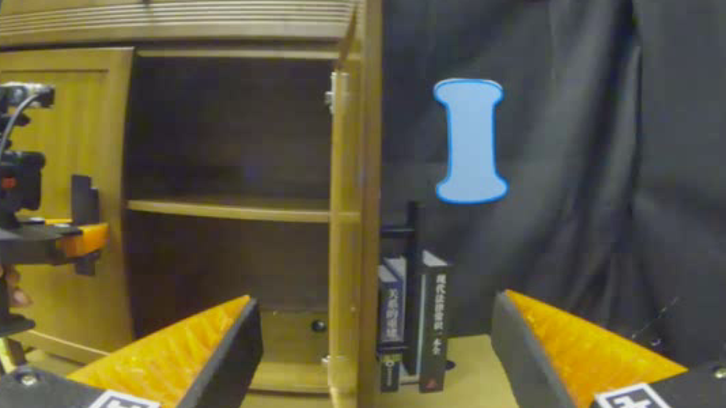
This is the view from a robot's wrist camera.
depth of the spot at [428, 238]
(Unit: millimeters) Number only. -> 958
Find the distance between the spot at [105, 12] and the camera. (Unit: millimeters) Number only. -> 463
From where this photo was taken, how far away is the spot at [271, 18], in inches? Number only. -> 19.2
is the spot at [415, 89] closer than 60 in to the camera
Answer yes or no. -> yes
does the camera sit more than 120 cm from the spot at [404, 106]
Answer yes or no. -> no
